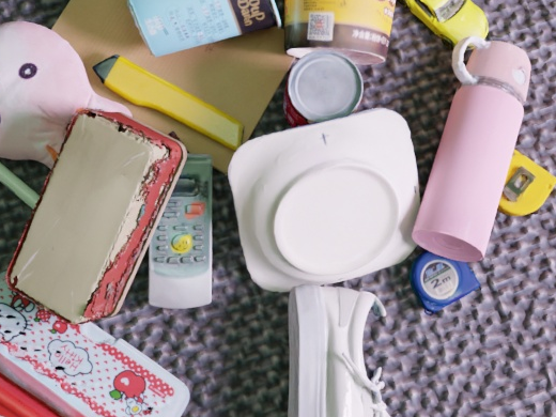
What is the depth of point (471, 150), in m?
0.846
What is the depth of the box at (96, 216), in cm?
81.5
